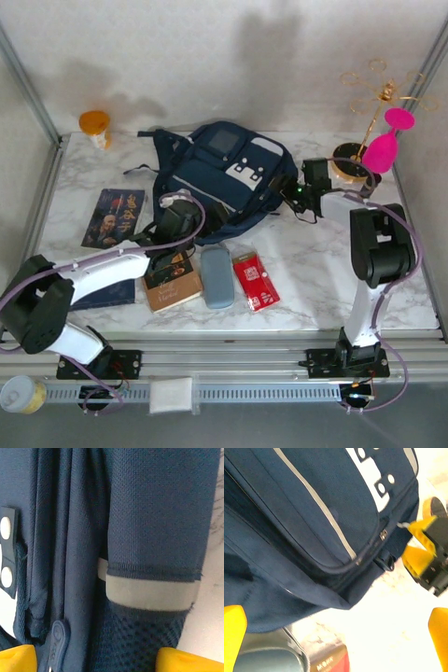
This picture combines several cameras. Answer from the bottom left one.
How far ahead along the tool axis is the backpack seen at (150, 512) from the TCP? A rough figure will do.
6 millimetres
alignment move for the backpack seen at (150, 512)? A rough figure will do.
right by 18 millimetres; up by 60 millimetres
